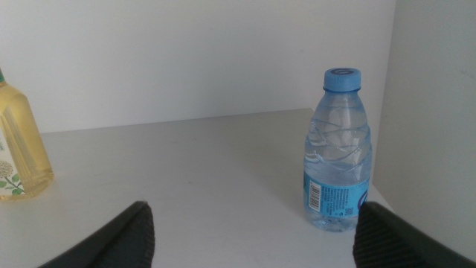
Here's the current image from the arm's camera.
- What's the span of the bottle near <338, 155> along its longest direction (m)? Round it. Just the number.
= 0.16
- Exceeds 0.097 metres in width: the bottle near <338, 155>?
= No
